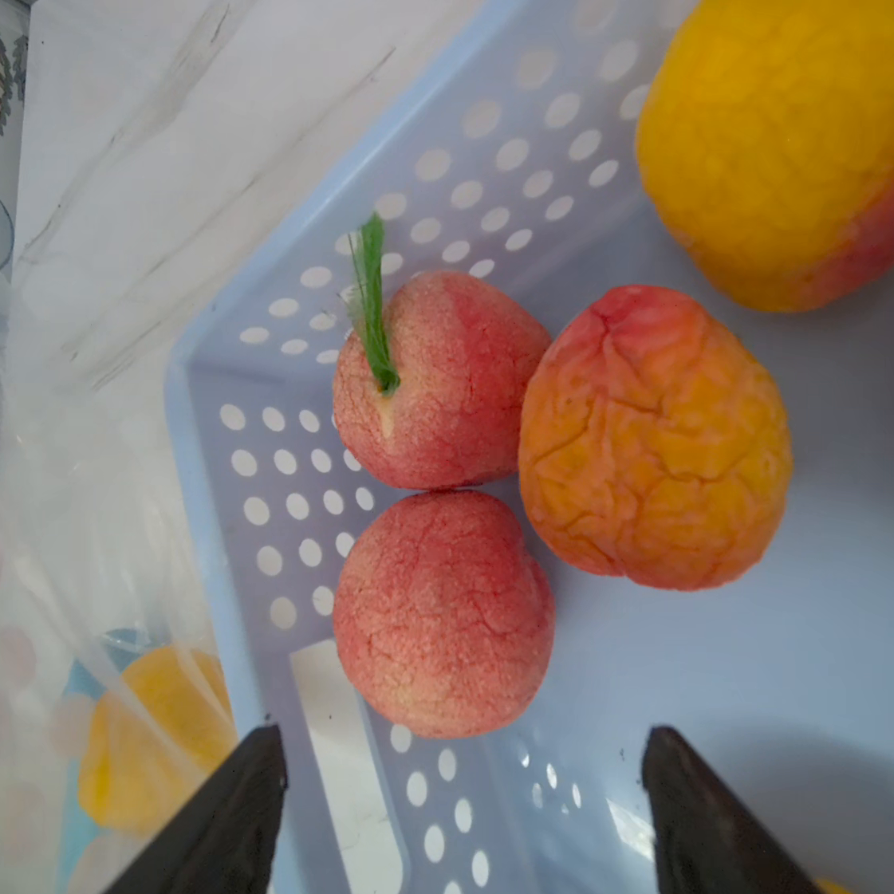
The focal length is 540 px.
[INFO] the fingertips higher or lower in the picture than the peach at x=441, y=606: lower
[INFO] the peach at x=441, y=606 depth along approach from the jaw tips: 0.041 m
